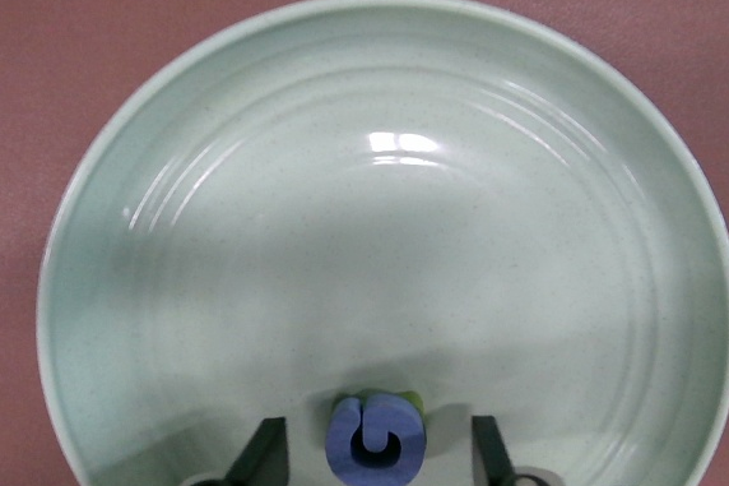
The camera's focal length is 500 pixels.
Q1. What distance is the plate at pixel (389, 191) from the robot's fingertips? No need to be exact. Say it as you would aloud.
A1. eight centimetres

